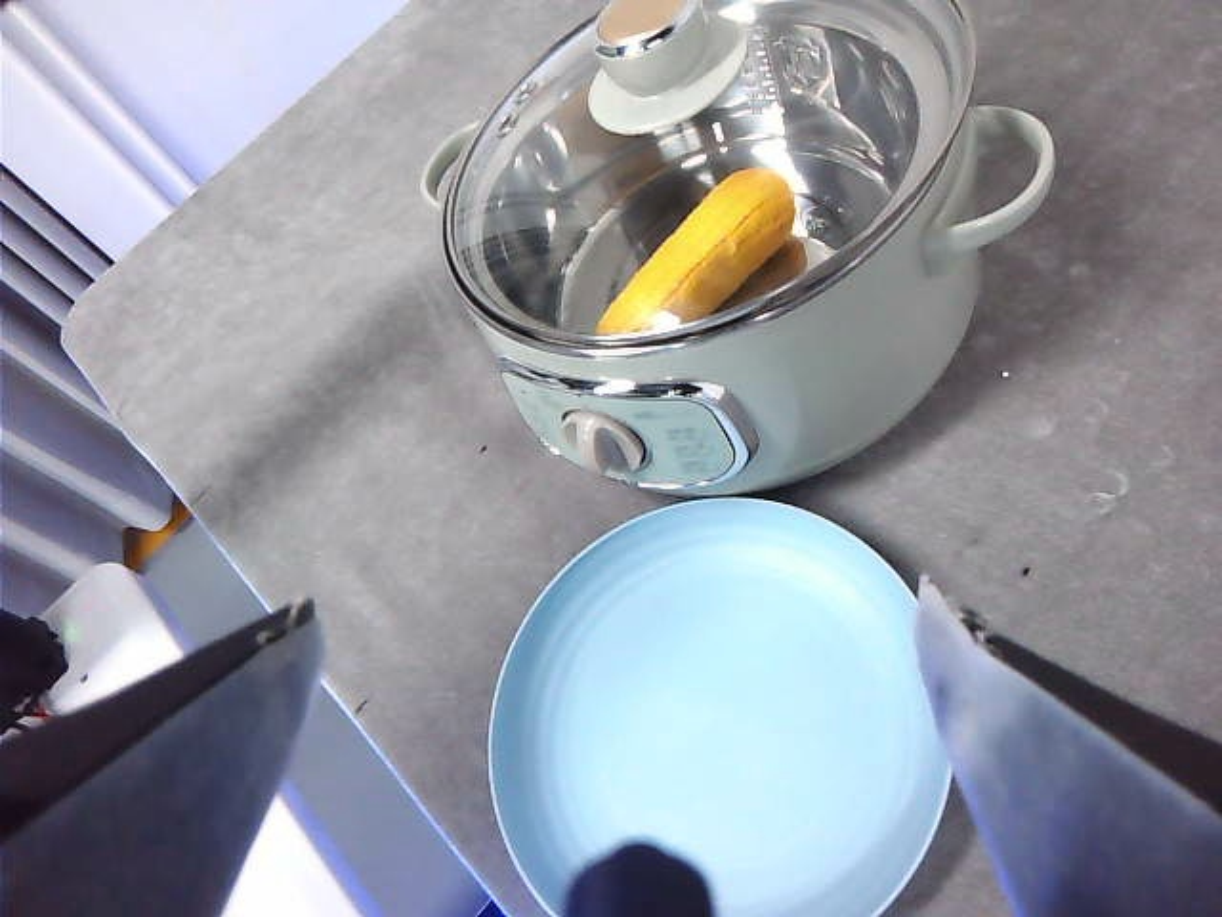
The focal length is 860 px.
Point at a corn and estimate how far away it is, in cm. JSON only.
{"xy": [732, 234], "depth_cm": 42.1}
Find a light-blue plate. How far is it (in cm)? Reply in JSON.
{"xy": [711, 696], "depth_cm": 38.6}
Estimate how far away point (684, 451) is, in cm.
37.3
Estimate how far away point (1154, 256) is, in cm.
43.1
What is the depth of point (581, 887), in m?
0.356
